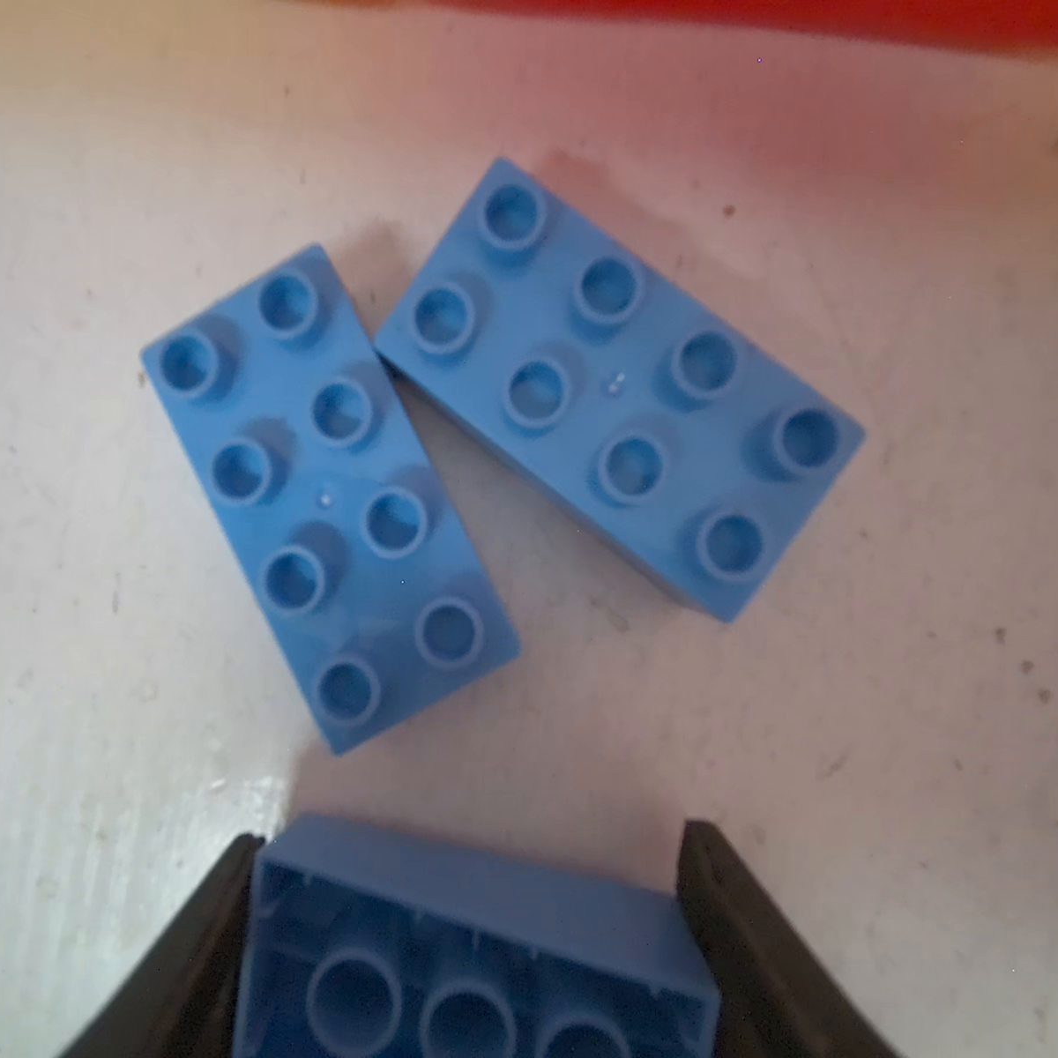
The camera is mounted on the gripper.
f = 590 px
Would the studs-up blue brick near [376, 597] be narrow enough to fit between fingers spread 2 cm apart?
[A] No [B] Yes
Answer: A
Is the blue lego near [370, 982] down or up from the studs-up blue brick near [376, 597] as it appears in the image?
[A] up [B] down
Answer: B
